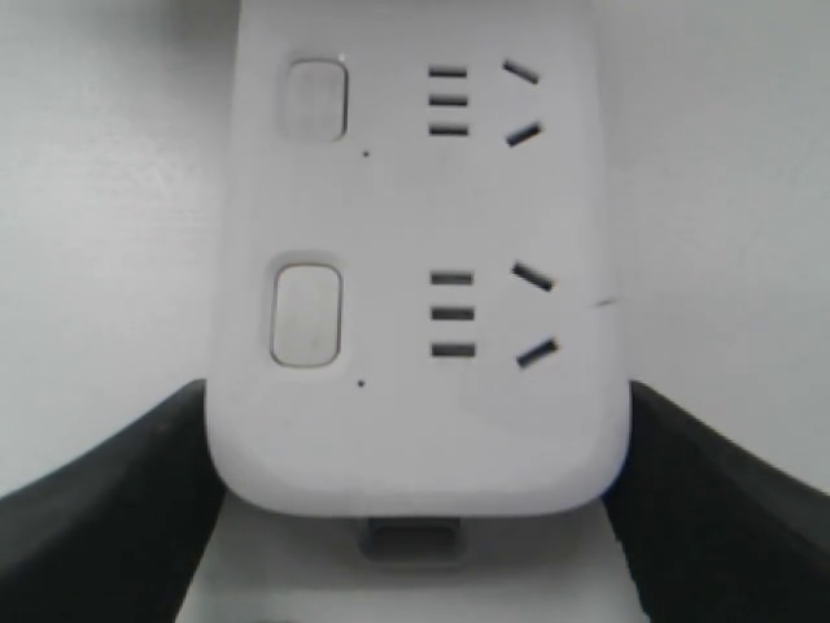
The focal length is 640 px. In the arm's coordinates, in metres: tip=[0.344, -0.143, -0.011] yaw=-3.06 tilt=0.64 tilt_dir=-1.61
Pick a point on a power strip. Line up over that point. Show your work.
Power strip: at (415, 260)
Going straight down, the gripper lands at: (421, 453)
Error right in the image ≈ -0.002 m
Error up in the image ≈ 0.032 m
Image right, in the arm's axes = (cos(yaw), sin(yaw)) = (cos(-3.06), sin(-3.06)) = (-0.997, -0.082)
Image up, in the arm's axes = (-sin(yaw), cos(yaw)) = (0.082, -0.997)
Move = error right · image right + error up · image up = -0.002 · (-0.997, -0.082) + 0.032 · (0.082, -0.997) = (0.005, -0.032) m
Target = tip + move = (0.344, -0.143) + (0.005, -0.032) = (0.349, -0.175) m
Distance to move = √(0.005² + (-0.032)²) = 0.032 m
Lined up already (within 0.02 m)? 0.032 ≥ 0.02, so no
